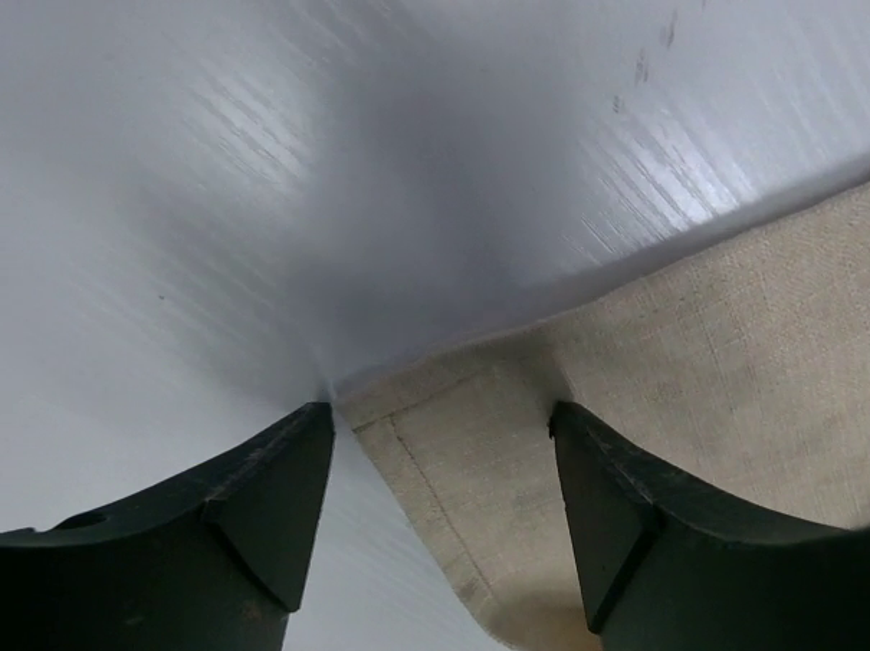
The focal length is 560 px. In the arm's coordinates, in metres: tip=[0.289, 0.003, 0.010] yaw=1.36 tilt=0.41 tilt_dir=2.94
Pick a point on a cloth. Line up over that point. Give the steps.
Cloth: at (758, 362)
Where the gripper would land: (442, 410)
Offset right in the picture ≈ 0.082 m
Offset up in the picture ≈ 0.015 m
Picture right, in the arm's axes = (cos(yaw), sin(yaw)) = (cos(1.36), sin(1.36)) = (0.209, 0.978)
Picture up, in the arm's axes = (-sin(yaw), cos(yaw)) = (-0.978, 0.209)
Move = offset right · picture right + offset up · picture up = 0.082 · (0.209, 0.978) + 0.015 · (-0.978, 0.209) = (0.002, 0.083) m
Goal = tip + move = (0.289, 0.003) + (0.002, 0.083) = (0.291, 0.086) m
Length of the move = √(0.002² + 0.083²) = 0.083 m
Lined up before moving (within 0.02 m)? 0.083 ≥ 0.02, so no
